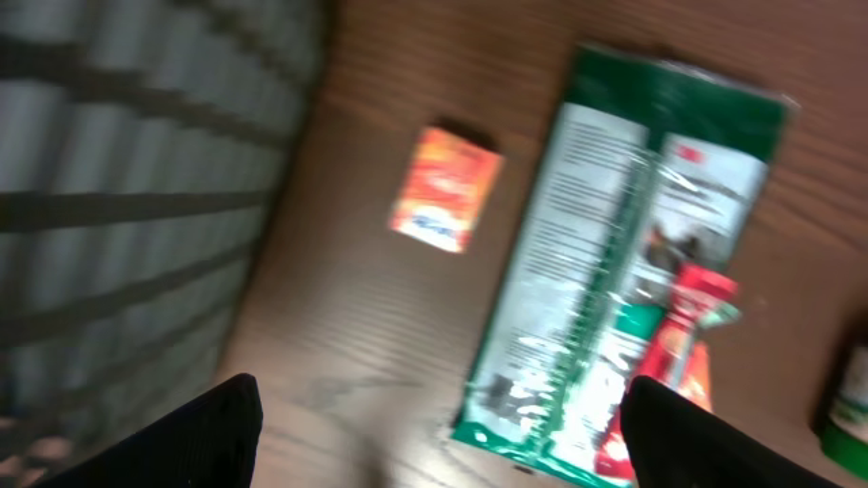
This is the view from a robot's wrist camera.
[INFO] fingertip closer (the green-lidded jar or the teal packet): the teal packet
